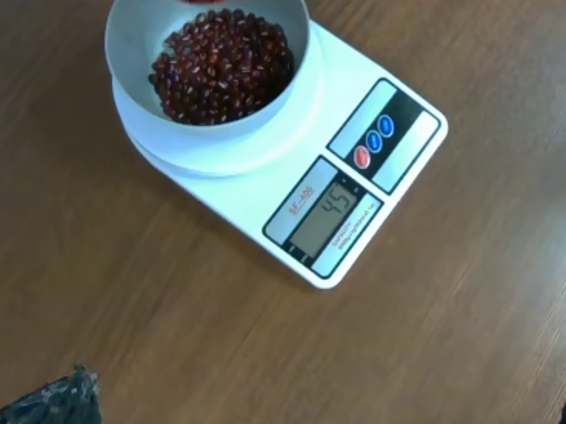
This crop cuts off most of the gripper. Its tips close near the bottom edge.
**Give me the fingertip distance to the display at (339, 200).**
about 0.255 meters

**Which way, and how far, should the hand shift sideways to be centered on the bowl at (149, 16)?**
0.121 meters to the left

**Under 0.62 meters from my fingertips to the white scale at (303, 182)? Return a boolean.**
true

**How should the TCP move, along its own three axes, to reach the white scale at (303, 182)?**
0.023 meters to the left; 0.046 meters down; 0.252 meters forward

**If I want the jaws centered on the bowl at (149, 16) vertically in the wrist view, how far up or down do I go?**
0.058 meters up

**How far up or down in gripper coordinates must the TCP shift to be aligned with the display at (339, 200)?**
0.058 meters down

